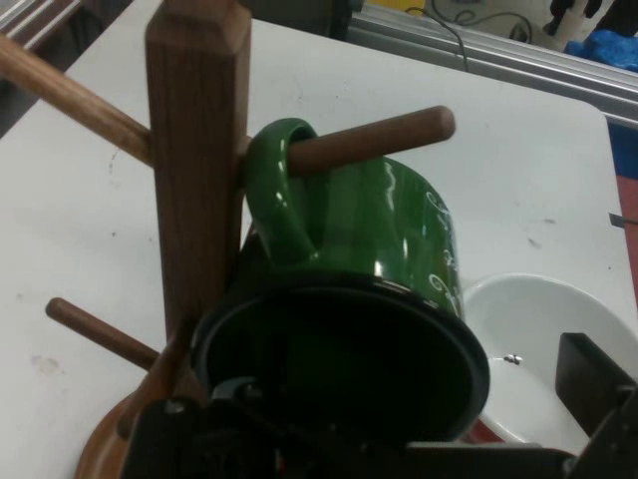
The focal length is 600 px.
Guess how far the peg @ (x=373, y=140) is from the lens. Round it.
16 cm
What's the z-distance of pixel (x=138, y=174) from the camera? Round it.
56 cm
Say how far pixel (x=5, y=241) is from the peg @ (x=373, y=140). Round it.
42 cm
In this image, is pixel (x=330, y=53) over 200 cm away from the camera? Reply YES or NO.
NO
